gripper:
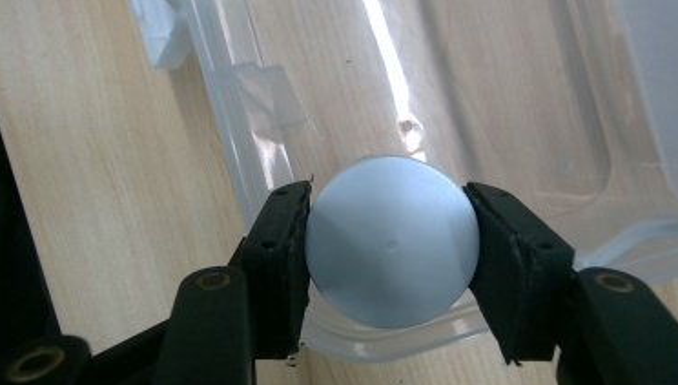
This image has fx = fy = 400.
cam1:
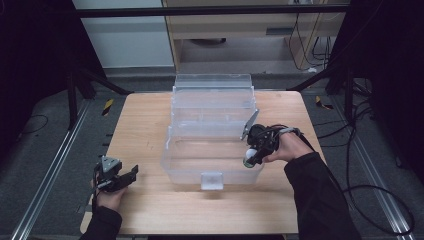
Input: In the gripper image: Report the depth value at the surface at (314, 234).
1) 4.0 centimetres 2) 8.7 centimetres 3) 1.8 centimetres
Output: 2
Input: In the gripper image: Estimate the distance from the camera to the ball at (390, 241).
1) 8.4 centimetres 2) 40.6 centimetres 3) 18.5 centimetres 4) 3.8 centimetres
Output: 1
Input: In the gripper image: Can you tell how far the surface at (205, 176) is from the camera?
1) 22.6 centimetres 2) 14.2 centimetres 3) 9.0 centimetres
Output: 1
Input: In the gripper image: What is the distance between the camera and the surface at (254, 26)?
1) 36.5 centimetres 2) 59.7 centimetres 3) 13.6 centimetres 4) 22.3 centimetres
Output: 4
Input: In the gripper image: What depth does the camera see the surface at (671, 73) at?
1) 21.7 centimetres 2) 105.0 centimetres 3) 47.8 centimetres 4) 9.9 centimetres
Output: 1
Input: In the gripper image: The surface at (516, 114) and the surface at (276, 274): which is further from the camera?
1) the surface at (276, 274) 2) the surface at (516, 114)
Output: 2
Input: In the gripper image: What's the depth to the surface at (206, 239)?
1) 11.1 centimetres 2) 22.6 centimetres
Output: 2
